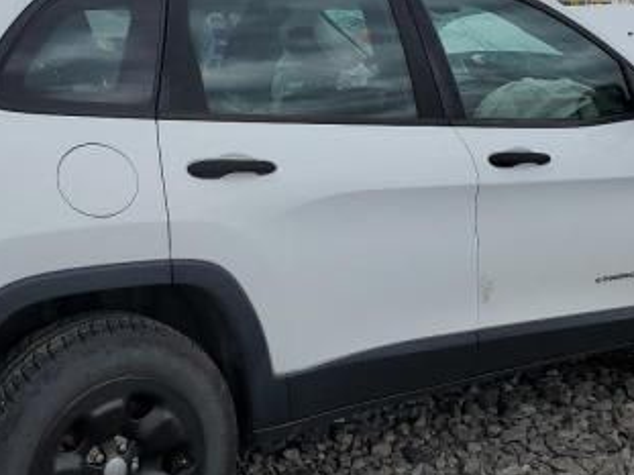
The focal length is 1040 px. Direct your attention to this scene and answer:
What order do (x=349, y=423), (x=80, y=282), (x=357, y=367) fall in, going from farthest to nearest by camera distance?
(x=349, y=423)
(x=357, y=367)
(x=80, y=282)

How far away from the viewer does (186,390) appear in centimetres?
271

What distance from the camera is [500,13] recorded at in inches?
140

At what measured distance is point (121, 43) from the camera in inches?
107

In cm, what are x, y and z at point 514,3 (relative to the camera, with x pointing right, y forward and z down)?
(66, 357, -79)

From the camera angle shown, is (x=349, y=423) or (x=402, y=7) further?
(x=349, y=423)

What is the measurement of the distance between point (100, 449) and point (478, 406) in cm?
194

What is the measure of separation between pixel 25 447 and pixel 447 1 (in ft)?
6.36

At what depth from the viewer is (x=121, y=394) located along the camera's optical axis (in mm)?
2602

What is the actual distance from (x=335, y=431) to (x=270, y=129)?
148 cm

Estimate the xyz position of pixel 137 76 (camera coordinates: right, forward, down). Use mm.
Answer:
(-474, 2714, -426)

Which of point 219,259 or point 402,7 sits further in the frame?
point 402,7

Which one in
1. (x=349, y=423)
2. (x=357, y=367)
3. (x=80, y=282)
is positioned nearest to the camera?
(x=80, y=282)

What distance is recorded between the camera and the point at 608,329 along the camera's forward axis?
380 centimetres

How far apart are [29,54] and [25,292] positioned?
0.60 meters

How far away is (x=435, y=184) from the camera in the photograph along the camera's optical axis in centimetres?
315

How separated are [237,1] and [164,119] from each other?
50 cm

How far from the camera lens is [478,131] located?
3.32 meters

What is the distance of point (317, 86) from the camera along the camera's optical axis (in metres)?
3.04

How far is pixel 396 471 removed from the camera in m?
3.61

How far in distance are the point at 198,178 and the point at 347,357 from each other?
0.76 m

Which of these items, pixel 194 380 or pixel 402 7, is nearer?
pixel 194 380

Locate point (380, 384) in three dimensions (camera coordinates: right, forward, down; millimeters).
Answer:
(189, 3201, 446)
